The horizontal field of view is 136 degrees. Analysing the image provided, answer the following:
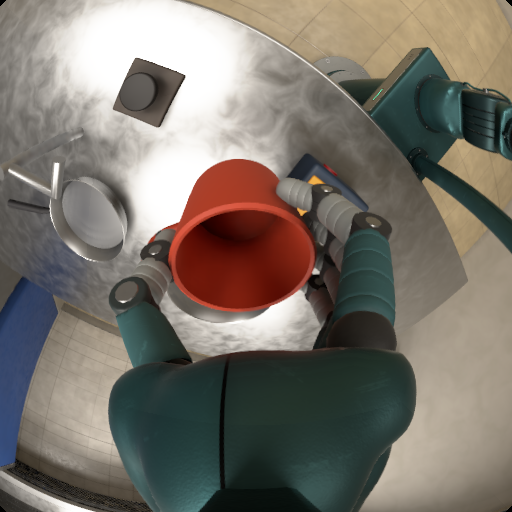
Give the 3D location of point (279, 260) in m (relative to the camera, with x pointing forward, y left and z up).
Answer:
(0.173, -0.019, -0.004)

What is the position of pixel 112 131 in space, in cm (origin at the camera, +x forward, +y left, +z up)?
(31.2, 28.6, 24.8)

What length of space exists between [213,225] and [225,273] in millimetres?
50

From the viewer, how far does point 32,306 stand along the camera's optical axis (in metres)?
0.945

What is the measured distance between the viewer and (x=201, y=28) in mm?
206

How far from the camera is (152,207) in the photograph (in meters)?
0.437

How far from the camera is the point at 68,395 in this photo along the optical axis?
1.511 m

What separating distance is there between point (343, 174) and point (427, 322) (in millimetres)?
2804

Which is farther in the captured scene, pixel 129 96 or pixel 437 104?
pixel 437 104

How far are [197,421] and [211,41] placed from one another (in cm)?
43.7

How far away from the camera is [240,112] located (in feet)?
1.052

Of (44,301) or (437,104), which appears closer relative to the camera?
(437,104)

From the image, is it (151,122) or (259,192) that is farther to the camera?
(151,122)

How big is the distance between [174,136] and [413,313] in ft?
3.811

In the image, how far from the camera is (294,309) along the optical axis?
2.338 ft

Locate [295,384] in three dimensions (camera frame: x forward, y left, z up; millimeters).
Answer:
(30, -6, -21)

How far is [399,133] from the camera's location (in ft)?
1.345

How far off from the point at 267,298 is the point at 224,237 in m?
0.081

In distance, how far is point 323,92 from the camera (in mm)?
294

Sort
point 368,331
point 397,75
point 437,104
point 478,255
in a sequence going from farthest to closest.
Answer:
point 478,255
point 397,75
point 437,104
point 368,331

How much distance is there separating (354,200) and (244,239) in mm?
255

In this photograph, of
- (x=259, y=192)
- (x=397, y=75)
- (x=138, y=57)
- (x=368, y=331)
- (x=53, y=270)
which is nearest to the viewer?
(x=368, y=331)

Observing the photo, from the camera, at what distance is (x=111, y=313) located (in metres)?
0.722
